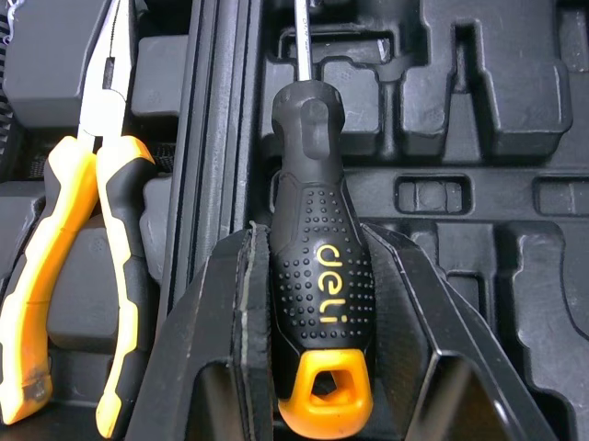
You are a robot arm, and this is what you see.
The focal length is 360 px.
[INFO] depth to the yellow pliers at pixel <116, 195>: 11.8 centimetres
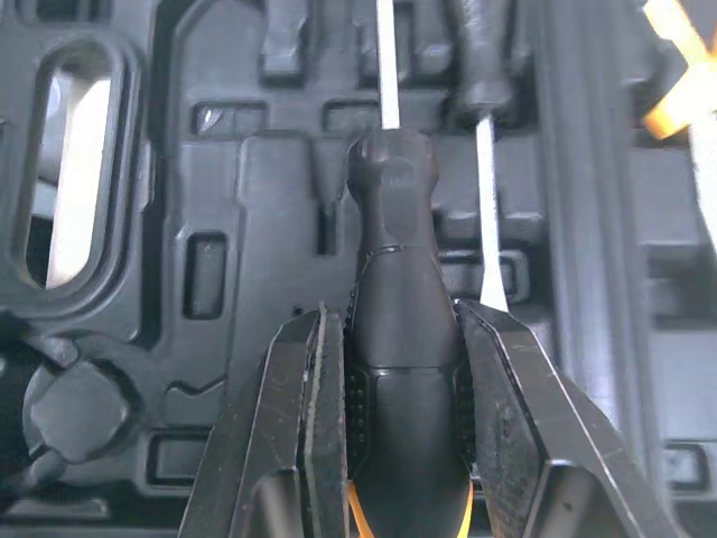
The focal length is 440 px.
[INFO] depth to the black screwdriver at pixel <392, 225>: 8.7 centimetres
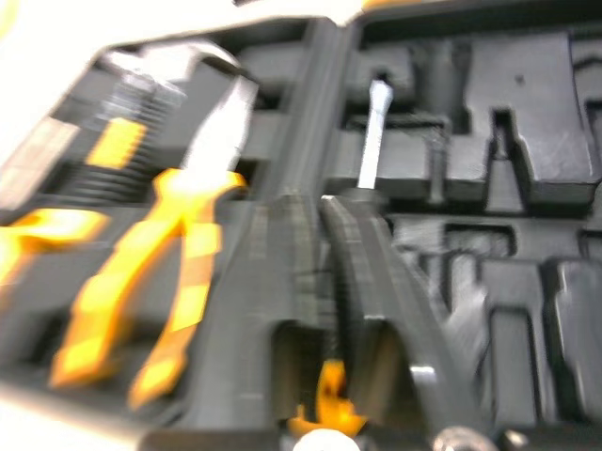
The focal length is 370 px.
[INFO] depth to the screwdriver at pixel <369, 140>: 15.7 centimetres
